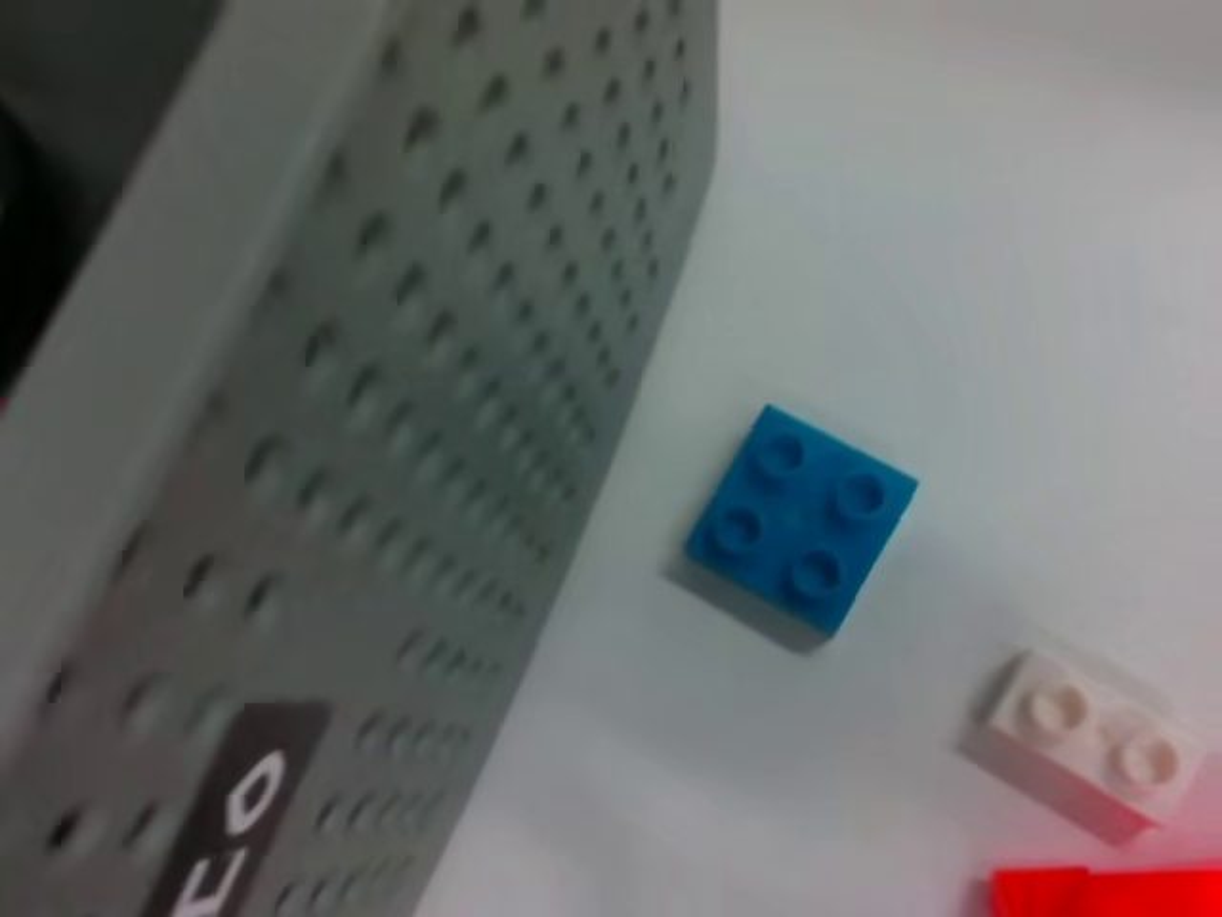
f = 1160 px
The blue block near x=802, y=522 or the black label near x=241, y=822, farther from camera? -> the blue block
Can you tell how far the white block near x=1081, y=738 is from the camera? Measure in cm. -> 19.3 cm
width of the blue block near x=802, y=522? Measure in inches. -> 1.2 in
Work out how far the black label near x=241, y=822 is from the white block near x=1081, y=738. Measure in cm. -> 13.9 cm
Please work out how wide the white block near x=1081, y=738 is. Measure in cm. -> 1.6 cm
